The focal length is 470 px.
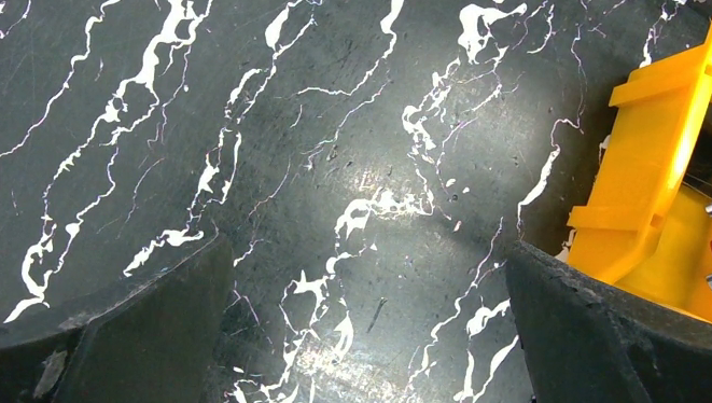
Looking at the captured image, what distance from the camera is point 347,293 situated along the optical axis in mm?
290

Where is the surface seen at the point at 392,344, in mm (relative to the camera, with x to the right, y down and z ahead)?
(23, 90, 294)

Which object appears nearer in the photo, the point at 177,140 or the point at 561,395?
the point at 561,395

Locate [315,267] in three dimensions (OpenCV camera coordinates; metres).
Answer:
(-0.025, 0.041, 0.288)

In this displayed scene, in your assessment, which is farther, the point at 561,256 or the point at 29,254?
the point at 561,256

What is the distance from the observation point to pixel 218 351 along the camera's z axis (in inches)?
11.00

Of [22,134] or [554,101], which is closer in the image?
[22,134]

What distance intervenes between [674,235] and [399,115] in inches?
8.38

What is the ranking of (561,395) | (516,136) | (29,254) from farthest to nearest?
(516,136)
(29,254)
(561,395)

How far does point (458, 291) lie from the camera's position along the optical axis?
0.984 ft

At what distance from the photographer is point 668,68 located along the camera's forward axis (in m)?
0.265

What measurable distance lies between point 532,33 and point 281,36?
0.554 ft

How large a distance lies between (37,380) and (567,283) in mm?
100

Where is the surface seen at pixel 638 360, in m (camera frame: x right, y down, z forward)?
(0.046, 0.026, 0.074)

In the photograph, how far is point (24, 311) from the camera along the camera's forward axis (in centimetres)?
26.6

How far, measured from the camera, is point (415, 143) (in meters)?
0.298

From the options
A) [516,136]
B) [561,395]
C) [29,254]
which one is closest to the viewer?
[561,395]

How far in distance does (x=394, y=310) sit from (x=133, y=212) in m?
0.167

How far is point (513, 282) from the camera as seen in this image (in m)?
0.142

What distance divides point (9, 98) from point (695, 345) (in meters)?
0.328

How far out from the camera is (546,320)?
0.375ft

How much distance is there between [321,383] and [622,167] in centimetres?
22.7

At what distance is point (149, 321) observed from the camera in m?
0.098
